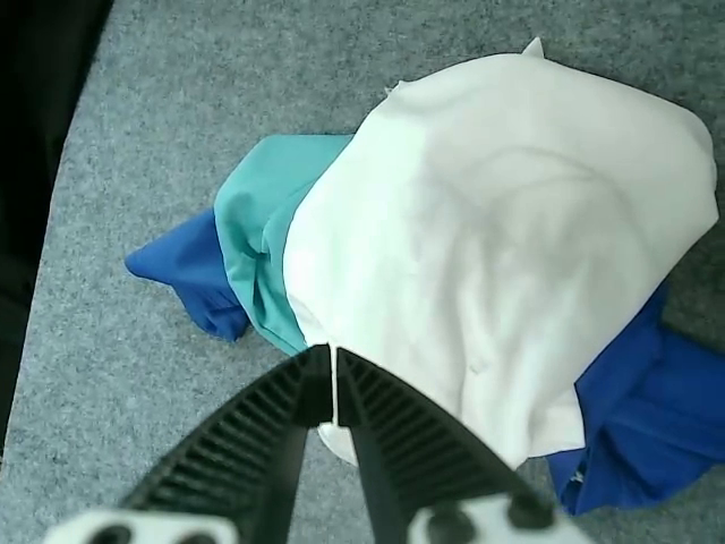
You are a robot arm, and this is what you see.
Input: Estimate how far from the lens the white shirt located at [499, 226] is.
A) 0.378 meters
B) 0.236 meters
Output: B) 0.236 meters
Input: Which is closest to the camera between point [500, 134] and the teal shirt located at [262, 255]?
A) the teal shirt located at [262, 255]
B) point [500, 134]
Output: B) point [500, 134]
Input: Find the depth of point [426, 291].
A) 0.367 meters
B) 0.230 meters
Output: B) 0.230 meters
Input: From this vantage point, how far off is the blue shirt located at [187, 279]?
A) 0.499 meters
B) 0.306 meters
Output: B) 0.306 meters
Input: distance from camera to point [429, 178]?
A) 0.233 meters
B) 0.037 meters
C) 0.126 meters
D) 0.068 meters
Output: A) 0.233 meters
